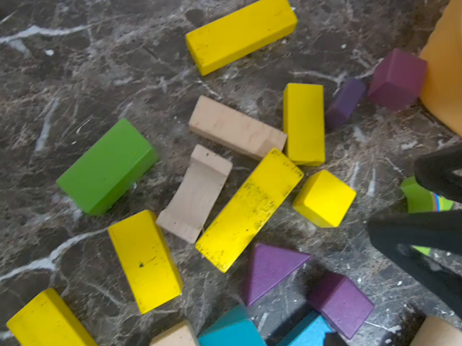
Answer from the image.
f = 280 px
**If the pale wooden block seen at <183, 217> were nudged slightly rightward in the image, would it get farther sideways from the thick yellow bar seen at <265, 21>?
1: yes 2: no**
2

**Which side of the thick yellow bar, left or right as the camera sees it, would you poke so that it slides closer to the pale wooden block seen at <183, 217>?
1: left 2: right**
2

